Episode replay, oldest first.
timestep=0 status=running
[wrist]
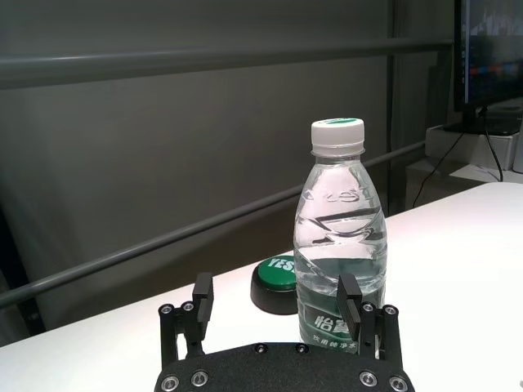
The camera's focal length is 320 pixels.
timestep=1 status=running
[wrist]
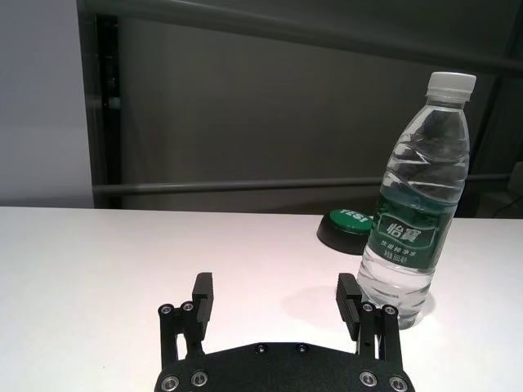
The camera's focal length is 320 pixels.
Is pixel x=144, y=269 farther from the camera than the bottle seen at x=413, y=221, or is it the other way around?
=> Pixel x=144, y=269
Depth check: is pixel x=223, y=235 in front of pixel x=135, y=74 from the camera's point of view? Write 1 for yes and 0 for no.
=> 1
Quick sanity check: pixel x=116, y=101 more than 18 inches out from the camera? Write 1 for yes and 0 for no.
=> 1
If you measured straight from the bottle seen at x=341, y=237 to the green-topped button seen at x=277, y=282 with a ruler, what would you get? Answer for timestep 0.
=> 7.5 inches
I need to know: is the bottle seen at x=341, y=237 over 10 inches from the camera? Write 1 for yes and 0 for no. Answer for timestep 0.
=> 0
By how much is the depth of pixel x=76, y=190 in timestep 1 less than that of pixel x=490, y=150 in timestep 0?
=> 18.4 inches
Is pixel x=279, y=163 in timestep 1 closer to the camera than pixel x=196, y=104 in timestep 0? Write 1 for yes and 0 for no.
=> 0
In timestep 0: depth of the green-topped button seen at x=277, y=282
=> 14.5 inches
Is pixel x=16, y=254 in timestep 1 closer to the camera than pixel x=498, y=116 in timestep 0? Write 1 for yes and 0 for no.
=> 1
